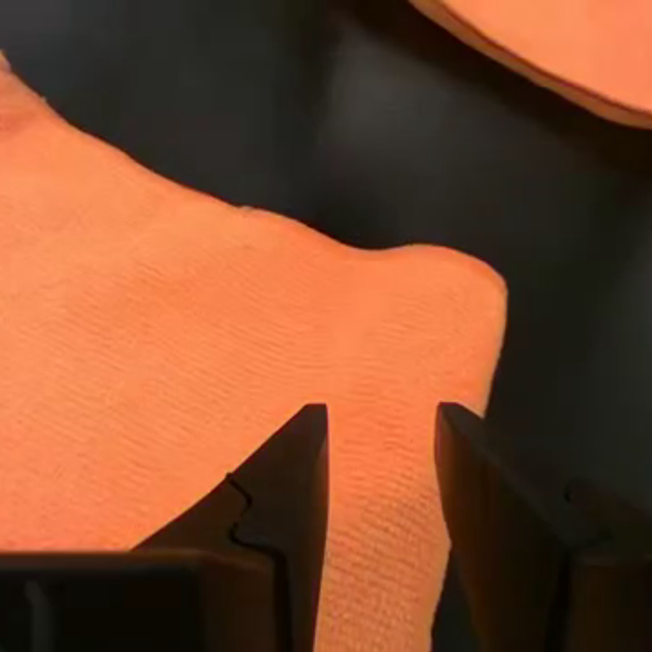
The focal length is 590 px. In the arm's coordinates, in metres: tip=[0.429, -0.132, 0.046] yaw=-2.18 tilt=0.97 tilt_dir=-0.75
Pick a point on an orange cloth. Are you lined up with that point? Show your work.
Orange cloth: at (46, 332)
Spot straight below the gripper: (343, 496)
Gap right in the image: about -0.078 m
Gap up in the image: about 0.041 m
Image right, in the arm's axes = (cos(yaw), sin(yaw)) = (cos(-2.18), sin(-2.18)) = (-0.572, -0.820)
Image up, in the arm's axes = (-sin(yaw), cos(yaw)) = (0.820, -0.572)
Move = gap right * image right + gap up * image up = -0.078 * (-0.572, -0.820) + 0.041 * (0.820, -0.572) = (0.078, 0.041) m
New position = tip + move = (0.429, -0.132) + (0.078, 0.041) = (0.507, -0.091) m
Length of the move = sqrt(0.078^2 + 0.041^2) = 0.088 m
Lined up (within 0.02 m)? 0.088 >= 0.02, so no
